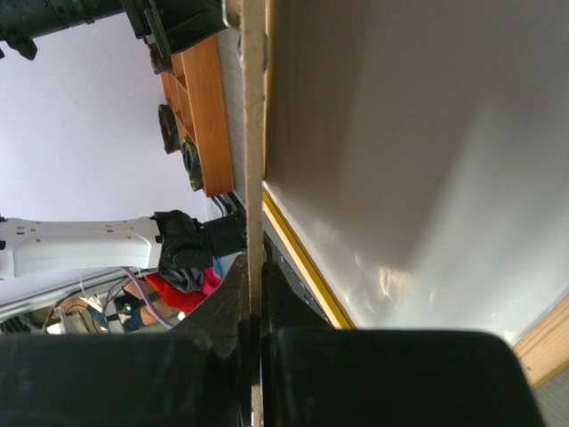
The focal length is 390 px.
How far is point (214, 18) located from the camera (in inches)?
14.05

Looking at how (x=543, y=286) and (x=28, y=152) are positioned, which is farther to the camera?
(x=28, y=152)

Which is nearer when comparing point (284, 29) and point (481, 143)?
point (481, 143)

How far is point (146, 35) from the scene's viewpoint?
13.78 inches

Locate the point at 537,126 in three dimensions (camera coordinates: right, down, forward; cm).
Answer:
(9.9, -3.4, 15.5)

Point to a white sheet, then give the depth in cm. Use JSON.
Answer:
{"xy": [445, 160], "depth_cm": 20.3}

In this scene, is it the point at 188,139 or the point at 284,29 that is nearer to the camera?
the point at 284,29

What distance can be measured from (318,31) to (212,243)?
373mm

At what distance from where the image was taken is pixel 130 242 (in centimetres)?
50.9

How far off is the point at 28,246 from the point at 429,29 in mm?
476

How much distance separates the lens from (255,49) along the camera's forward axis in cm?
7.0

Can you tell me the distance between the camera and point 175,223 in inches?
22.22

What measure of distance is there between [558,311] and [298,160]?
0.820 feet

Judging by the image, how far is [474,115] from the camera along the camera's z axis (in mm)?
180

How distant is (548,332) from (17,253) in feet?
1.680

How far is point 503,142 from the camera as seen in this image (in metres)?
0.170

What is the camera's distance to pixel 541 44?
0.478 ft

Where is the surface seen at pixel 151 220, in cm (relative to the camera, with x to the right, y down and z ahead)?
(-19.5, 1.0, 55.5)
